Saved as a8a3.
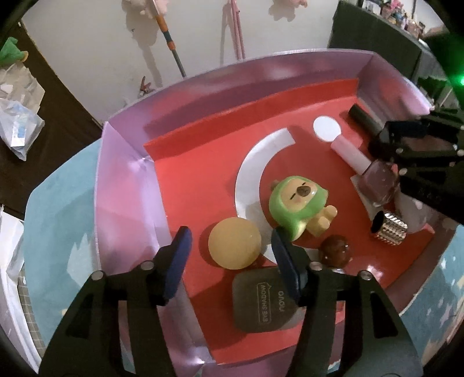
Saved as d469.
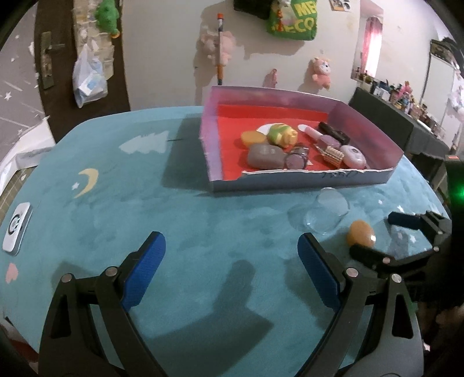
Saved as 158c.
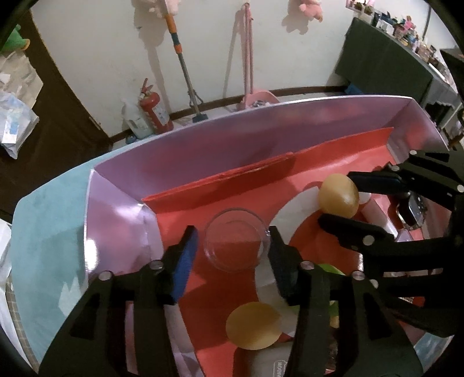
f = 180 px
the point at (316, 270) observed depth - 7 cm
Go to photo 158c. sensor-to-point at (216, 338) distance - 10 cm
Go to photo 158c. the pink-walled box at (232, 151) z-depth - 12 cm
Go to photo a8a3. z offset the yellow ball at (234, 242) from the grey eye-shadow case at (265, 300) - 2 cm
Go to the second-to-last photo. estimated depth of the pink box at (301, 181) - 20 cm
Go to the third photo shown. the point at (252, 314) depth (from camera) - 9 cm
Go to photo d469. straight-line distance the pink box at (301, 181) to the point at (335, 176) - 4 cm
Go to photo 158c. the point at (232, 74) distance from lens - 96 cm
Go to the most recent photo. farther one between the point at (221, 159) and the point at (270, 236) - The point at (221, 159)
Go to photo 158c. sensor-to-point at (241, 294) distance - 11 cm
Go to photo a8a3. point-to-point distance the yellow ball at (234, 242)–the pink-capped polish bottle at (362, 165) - 13 cm
